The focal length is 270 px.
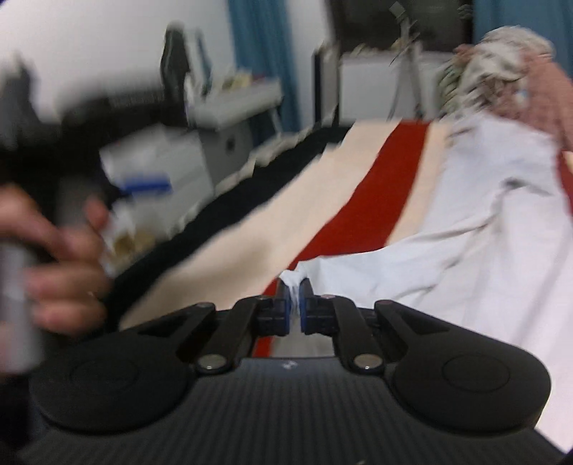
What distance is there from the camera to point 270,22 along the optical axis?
1.535 m

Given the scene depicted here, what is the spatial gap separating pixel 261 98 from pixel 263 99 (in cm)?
2.9

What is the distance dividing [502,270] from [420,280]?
0.114 metres

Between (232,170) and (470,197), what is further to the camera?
(232,170)

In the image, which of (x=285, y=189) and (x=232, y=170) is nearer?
(x=285, y=189)

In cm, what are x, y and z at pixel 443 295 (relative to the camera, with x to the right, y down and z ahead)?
(14.7, 7.0, 22.0)

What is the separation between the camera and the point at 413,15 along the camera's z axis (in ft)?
3.985

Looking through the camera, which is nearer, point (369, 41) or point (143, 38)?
point (143, 38)

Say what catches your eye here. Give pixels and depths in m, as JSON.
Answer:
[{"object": "white garment", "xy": [476, 250], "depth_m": 0.252}, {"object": "striped bedspread", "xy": [279, 229], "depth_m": 0.384}]

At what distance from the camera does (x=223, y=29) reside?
5.333ft

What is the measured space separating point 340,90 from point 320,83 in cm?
32.7

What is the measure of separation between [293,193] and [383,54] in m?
1.548

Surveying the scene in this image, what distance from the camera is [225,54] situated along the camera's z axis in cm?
173.1

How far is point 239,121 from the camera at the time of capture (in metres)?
1.978

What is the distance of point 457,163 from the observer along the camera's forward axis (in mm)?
410

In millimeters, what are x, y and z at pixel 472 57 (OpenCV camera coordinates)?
(883, -815, 870)

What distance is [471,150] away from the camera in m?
0.405

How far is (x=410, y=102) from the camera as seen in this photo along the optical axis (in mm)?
1397
